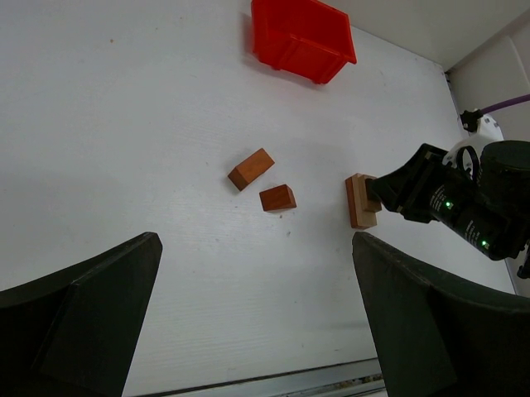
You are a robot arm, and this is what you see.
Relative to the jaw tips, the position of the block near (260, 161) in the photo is higher.
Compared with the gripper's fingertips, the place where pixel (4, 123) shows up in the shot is higher.
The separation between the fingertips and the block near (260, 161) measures 31.6 centimetres.
